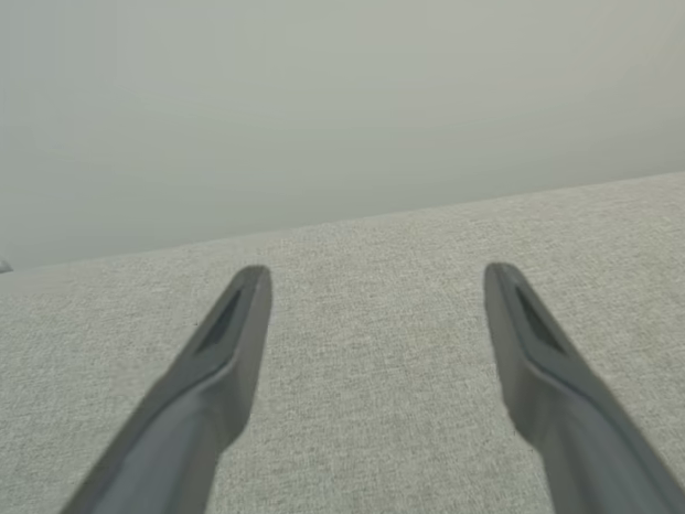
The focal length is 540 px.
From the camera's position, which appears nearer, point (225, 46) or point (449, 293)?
point (449, 293)

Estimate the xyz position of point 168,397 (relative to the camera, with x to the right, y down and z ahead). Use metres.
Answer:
(-0.024, 0.019, 0.074)

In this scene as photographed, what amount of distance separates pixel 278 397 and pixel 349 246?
13.2 centimetres

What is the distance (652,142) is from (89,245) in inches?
25.70

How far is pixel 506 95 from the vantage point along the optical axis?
1.806 feet

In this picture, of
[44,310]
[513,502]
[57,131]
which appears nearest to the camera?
[513,502]

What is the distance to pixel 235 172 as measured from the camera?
58.6 cm

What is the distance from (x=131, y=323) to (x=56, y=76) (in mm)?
353

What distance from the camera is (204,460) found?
0.244 feet

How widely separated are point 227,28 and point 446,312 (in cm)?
37.5

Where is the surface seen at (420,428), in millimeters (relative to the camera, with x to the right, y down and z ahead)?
(31, 67, 212)

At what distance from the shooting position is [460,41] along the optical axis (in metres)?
0.519

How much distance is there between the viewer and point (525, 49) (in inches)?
20.66

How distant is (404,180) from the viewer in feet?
1.967

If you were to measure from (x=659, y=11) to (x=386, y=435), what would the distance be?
1.721 feet

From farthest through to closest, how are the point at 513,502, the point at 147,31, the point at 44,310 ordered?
the point at 147,31 > the point at 44,310 > the point at 513,502

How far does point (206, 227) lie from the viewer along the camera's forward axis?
0.625m

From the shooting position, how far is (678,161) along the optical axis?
0.599 m

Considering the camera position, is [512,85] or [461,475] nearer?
[461,475]

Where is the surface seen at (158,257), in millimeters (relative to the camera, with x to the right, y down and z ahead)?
(-125, 0, 370)

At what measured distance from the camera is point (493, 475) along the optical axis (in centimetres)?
19.2

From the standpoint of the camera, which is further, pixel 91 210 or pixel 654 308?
pixel 91 210

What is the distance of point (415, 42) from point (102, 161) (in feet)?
1.144
